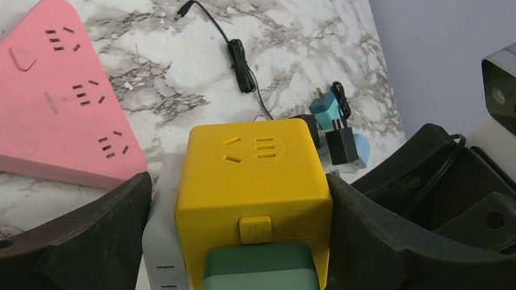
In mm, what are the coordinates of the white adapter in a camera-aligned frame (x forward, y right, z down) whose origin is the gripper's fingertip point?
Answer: -20, -28, 24
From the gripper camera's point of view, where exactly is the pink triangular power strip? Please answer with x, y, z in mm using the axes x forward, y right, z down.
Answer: 220, -132, -12
